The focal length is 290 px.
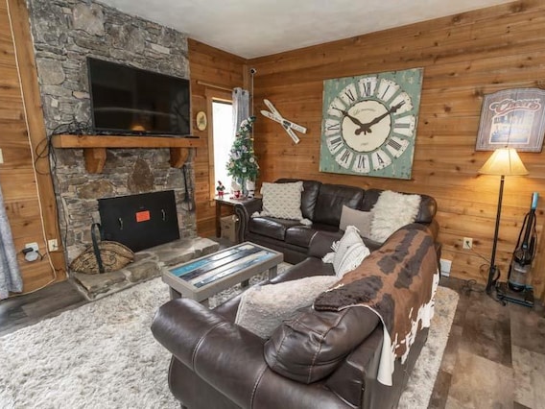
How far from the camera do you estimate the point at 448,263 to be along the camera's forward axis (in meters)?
3.19

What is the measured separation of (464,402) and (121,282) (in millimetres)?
2857

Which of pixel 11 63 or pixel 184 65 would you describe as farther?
pixel 184 65

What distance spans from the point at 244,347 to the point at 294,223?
7.92 feet

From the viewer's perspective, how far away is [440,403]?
1622 mm

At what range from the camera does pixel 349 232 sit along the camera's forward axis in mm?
2152

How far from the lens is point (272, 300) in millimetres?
1233

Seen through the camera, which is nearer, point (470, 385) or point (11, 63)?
point (470, 385)

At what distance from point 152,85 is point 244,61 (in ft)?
6.01

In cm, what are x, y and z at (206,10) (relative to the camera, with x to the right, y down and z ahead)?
(-67, -198, 296)

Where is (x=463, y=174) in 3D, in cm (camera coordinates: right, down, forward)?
(202, -32, 303)

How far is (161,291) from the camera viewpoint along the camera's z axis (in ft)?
9.18

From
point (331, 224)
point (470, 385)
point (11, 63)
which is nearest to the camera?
point (470, 385)

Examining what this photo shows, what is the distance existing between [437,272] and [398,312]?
2.65 ft

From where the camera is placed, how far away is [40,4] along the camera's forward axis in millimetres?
2560

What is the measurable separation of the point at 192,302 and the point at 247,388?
20.5 inches

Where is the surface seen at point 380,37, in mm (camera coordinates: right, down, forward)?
(1260, -1939, 3360)

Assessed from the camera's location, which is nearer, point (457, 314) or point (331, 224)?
point (457, 314)

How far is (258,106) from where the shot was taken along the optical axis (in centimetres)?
464

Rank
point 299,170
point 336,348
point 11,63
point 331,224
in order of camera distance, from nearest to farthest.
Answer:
point 336,348
point 11,63
point 331,224
point 299,170

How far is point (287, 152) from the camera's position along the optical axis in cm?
440

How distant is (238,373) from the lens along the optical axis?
1.04 m

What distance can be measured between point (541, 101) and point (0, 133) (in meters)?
4.71
